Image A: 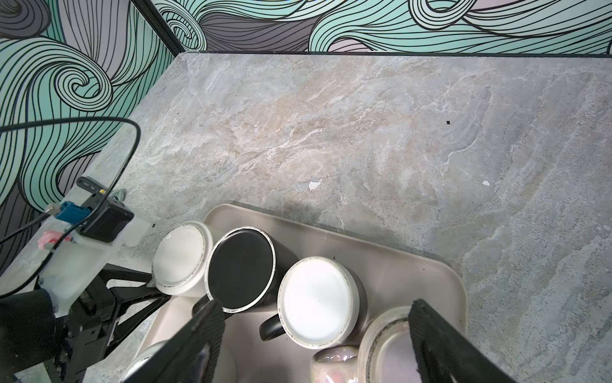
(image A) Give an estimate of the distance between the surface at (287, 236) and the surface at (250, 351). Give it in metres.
Around 0.142 m, point to point.

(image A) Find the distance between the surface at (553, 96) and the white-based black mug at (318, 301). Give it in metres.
~0.457 m

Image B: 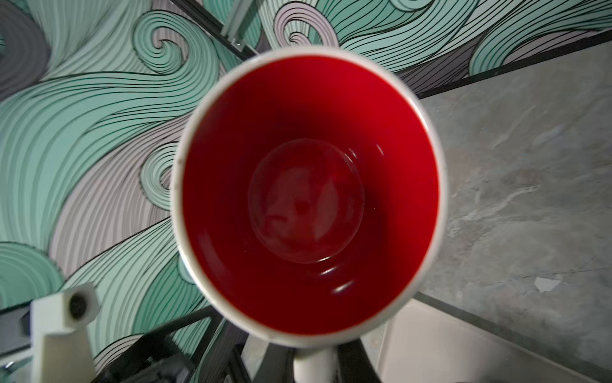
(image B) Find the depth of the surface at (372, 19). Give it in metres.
The camera is 0.424 m from the surface at (372, 19).

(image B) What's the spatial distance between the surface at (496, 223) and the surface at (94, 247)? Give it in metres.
My estimate is 0.747 m.

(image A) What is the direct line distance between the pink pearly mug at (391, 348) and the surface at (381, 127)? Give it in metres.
Looks like 0.312 m.

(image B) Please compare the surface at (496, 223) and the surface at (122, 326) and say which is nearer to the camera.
The surface at (496, 223) is closest.

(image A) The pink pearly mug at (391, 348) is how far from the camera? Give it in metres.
Around 0.149 m.

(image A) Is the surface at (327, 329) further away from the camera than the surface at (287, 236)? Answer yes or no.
No.

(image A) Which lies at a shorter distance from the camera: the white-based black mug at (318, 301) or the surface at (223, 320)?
The surface at (223, 320) is closer to the camera.

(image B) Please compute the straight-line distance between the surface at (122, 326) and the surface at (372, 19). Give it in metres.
About 0.828 m apart.

